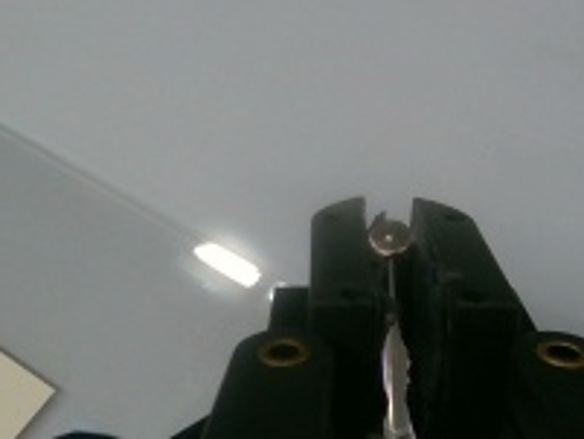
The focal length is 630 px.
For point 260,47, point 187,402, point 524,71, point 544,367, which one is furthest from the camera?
point 260,47

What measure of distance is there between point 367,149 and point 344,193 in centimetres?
1.8

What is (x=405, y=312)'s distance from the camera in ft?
0.30

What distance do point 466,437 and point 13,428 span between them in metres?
0.12

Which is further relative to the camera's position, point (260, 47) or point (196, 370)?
point (260, 47)

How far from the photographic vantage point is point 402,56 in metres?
0.21

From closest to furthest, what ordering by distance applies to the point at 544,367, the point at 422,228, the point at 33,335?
the point at 544,367 < the point at 422,228 < the point at 33,335

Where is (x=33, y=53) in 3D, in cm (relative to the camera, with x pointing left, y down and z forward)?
(10.2, -6.6, 25.6)

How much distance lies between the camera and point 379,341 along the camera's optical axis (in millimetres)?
79

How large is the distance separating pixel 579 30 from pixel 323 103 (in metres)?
0.09

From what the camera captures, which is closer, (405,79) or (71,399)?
(71,399)

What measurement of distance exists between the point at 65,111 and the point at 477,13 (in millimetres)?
149

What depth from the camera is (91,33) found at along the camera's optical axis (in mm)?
257

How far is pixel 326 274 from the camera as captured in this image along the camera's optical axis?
0.08 metres

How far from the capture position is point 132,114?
22.0 centimetres

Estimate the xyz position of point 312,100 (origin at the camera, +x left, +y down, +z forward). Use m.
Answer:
(-0.007, -0.039, 0.206)

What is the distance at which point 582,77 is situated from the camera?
0.19m

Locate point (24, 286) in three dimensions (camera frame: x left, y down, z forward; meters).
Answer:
(0.075, 0.019, 0.181)

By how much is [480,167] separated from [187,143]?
92 mm

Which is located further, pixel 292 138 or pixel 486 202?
pixel 292 138

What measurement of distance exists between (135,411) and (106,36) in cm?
16.0

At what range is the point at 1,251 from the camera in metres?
0.19

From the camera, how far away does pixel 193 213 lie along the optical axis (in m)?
0.19
